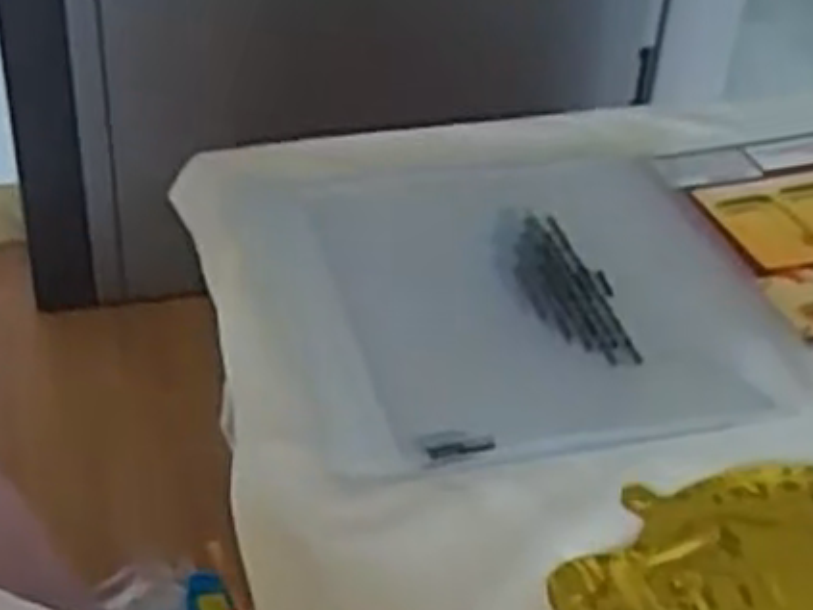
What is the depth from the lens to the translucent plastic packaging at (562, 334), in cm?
62.7
